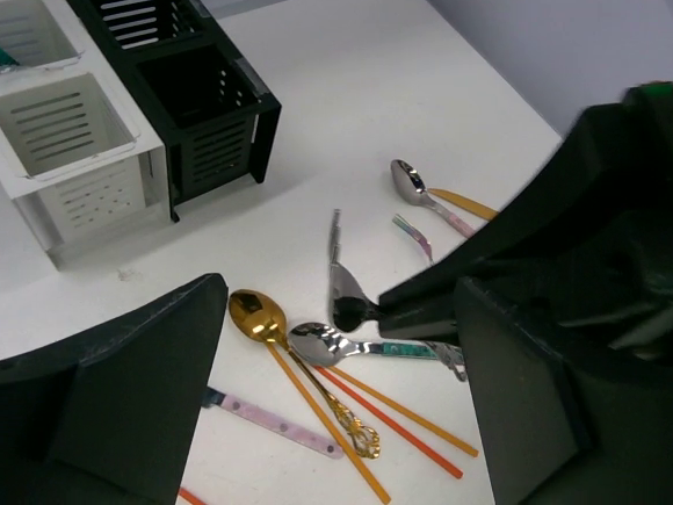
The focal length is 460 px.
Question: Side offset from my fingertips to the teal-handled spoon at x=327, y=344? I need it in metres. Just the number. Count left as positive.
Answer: 0.022

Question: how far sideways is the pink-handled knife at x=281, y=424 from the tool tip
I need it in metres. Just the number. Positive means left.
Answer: 0.061

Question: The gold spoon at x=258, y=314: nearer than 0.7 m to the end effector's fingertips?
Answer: yes

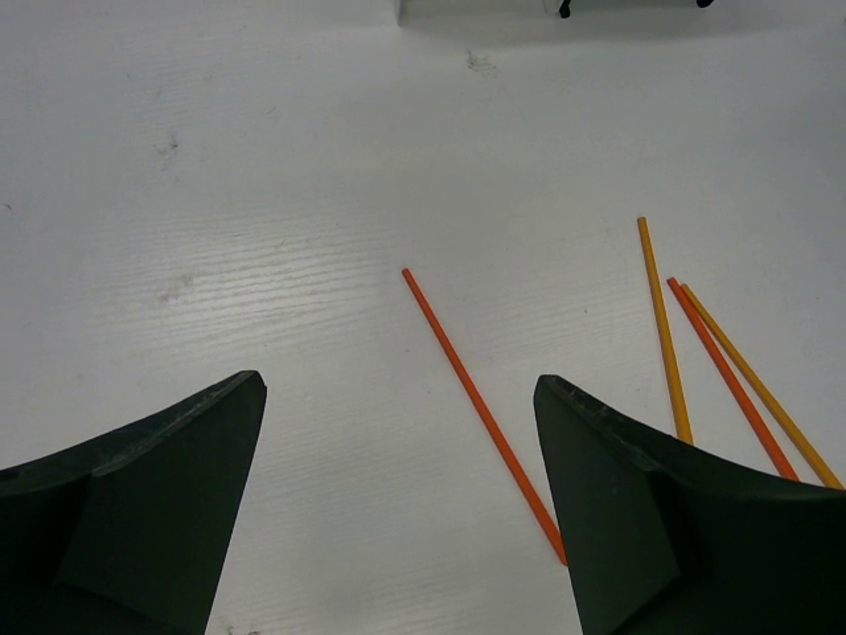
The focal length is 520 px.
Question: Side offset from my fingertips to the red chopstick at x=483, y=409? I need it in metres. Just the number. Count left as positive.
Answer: -0.042

